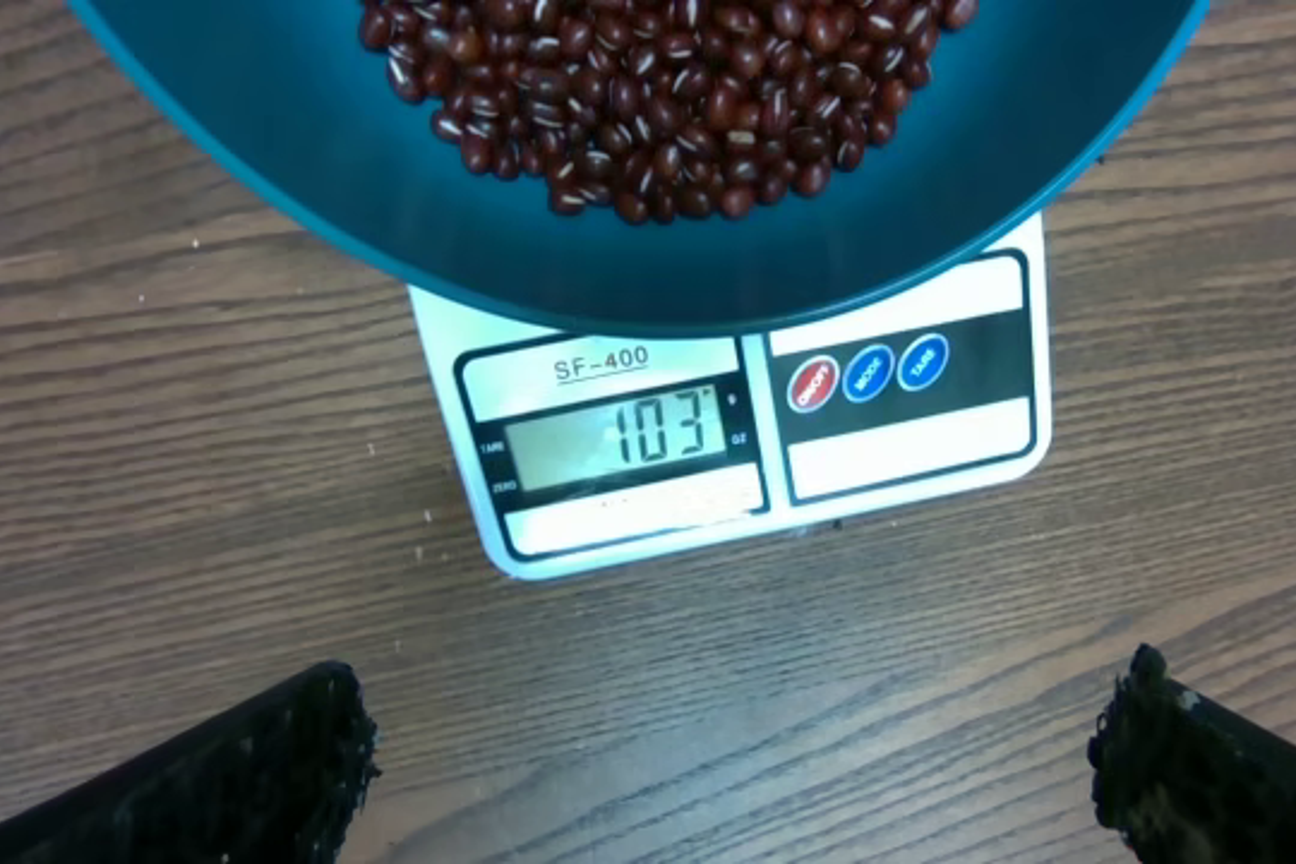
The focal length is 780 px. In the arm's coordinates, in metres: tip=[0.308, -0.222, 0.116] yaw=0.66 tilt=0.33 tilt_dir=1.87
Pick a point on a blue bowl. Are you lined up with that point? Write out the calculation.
Blue bowl: at (255, 68)
Going straight down, the gripper lands at: (699, 501)
Offset right in the picture: about -0.070 m
Offset up in the picture: about 0.084 m
Picture right, in the arm's axes = (cos(yaw), sin(yaw)) = (cos(0.66), sin(0.66)) = (0.790, 0.613)
Picture up, in the arm's axes = (-sin(yaw), cos(yaw)) = (-0.613, 0.790)
Move = offset right * picture right + offset up * picture up = -0.070 * (0.790, 0.613) + 0.084 * (-0.613, 0.790) = (-0.107, 0.023) m
Target = tip + move = (0.308, -0.222) + (-0.107, 0.023) = (0.201, -0.199) m
Length of the move = sqrt((-0.107)^2 + 0.023^2) = 0.109 m
Lined up (within 0.02 m)? 0.109 >= 0.02, so no
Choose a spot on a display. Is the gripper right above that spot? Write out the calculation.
Display: at (608, 440)
Going straight down, the gripper lands at: (699, 501)
Offset right in the picture: about -0.023 m
Offset up in the picture: about 0.016 m
Picture right, in the arm's axes = (cos(yaw), sin(yaw)) = (cos(0.66), sin(0.66)) = (0.790, 0.613)
Picture up, in the arm's axes = (-sin(yaw), cos(yaw)) = (-0.613, 0.790)
Move = offset right * picture right + offset up * picture up = -0.023 * (0.790, 0.613) + 0.016 * (-0.613, 0.790) = (-0.028, -0.001) m
Target = tip + move = (0.308, -0.222) + (-0.028, -0.001) = (0.280, -0.223) m
Length of the move = sqrt((-0.028)^2 + (-0.001)^2) = 0.028 m
Lined up (within 0.02 m)? 0.028 >= 0.02, so no
